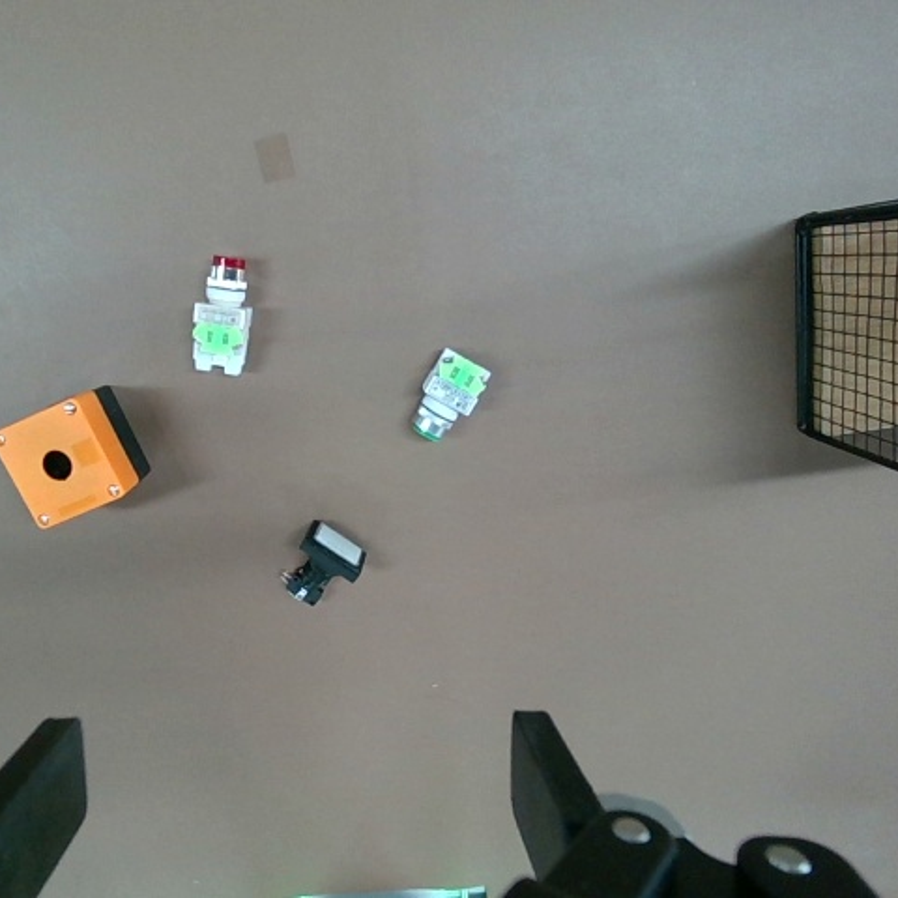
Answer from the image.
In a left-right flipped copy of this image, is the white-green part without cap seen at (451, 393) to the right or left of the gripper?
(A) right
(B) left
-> (B) left
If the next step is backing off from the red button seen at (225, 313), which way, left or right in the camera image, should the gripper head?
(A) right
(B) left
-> (A) right
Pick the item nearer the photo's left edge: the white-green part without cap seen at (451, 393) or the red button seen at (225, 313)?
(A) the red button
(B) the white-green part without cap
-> (A) the red button
